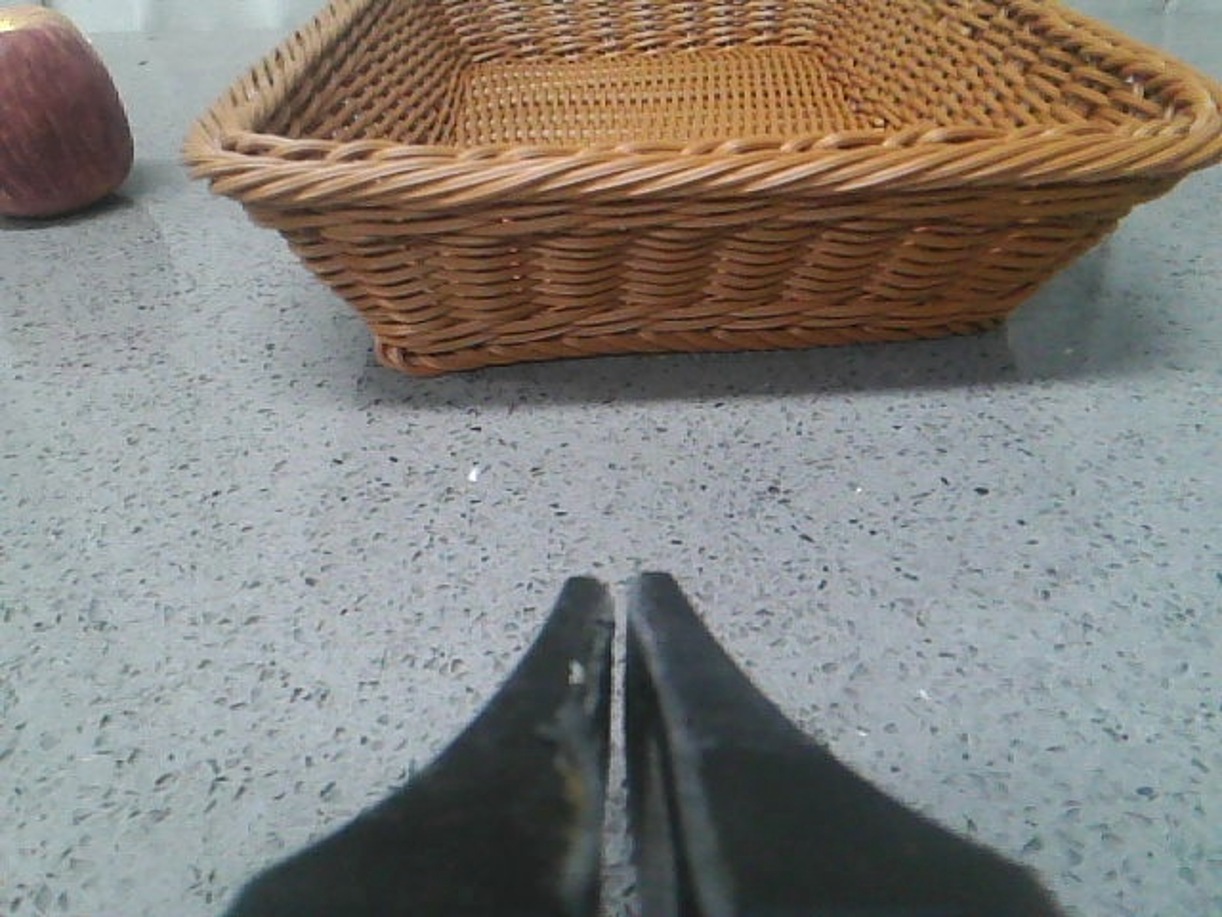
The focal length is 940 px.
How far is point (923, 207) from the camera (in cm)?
20.5
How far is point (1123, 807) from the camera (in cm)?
14.5
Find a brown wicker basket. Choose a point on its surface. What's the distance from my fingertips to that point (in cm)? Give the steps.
Where the fingertips would meet: at (608, 687), depth ≈ 11.6 cm
Brown wicker basket: at (524, 180), depth ≈ 18.9 cm
Forward = object depth - fingertip depth = 18.9 - 11.6 = 7.3 cm
Right of the fingertips ≈ -1.7 cm
Down from the fingertips ≈ -8.1 cm
Total distance = √(forward² + right² + down²) = √(7.3² + (-1.7)² + (-8.1)²) = 11.0 cm
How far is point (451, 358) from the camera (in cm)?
24.7
